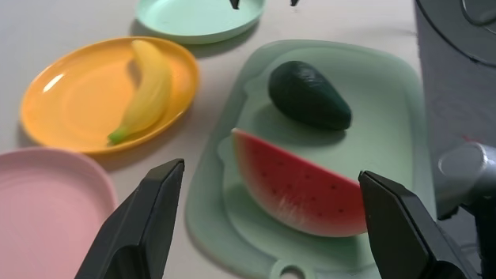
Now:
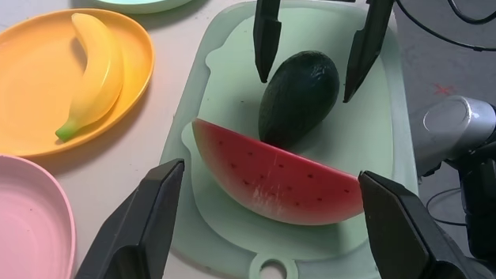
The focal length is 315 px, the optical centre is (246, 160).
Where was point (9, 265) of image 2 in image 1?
[56, 246]
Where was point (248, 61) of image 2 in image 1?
hidden
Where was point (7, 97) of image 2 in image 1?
[69, 105]
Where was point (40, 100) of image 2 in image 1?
[97, 109]
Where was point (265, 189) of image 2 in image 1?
[291, 198]
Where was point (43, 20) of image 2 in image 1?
[108, 44]
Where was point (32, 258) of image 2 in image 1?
[76, 242]
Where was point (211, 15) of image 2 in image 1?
[252, 49]
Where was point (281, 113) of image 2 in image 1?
moved
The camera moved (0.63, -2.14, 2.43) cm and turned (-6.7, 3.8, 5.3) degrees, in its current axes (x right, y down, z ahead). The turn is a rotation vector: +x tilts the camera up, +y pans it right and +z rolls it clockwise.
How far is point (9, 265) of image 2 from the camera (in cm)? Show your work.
In image 1: (56, 246)
Lens distortion: small
Corrected for the turn = (56, 246) rotated by (6.7, -3.8, -5.3) degrees = (40, 228)
Parallax in y = 228 - 265 = -37 px
Pixels from centre = 228 - 160 = 68 px
Depth = (focal length * move down - pixels from centre * move ahead) / parallax = (315 * (-2.14) - 68 * 2.43) / (-37) = (-674.1 - 165.24) / (-37) = -839.34 / (-37) = 22.7 cm
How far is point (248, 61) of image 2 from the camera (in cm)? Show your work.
In image 1: hidden, so can't triangulate
Depth ≈ 33.6 cm
